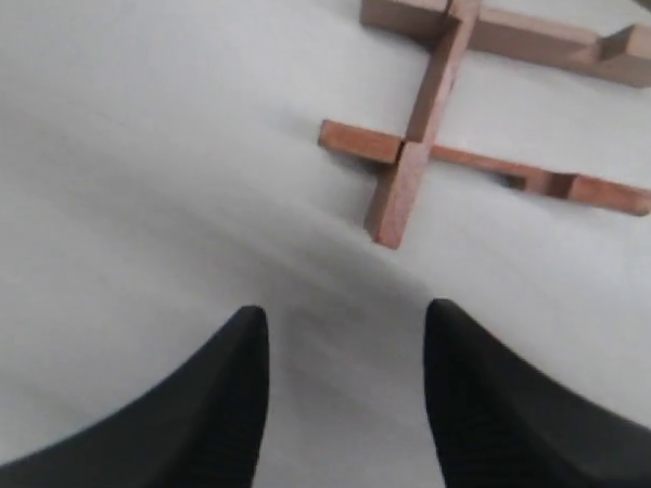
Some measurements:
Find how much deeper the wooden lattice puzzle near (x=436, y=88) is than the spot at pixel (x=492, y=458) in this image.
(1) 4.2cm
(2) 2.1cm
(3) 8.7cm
(1) 4.2cm
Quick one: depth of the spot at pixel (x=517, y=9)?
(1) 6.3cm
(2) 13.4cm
(2) 13.4cm
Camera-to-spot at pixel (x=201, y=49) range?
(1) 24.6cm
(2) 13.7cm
(2) 13.7cm
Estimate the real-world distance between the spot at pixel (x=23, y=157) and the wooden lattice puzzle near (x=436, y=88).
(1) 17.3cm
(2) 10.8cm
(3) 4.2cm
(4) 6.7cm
(2) 10.8cm
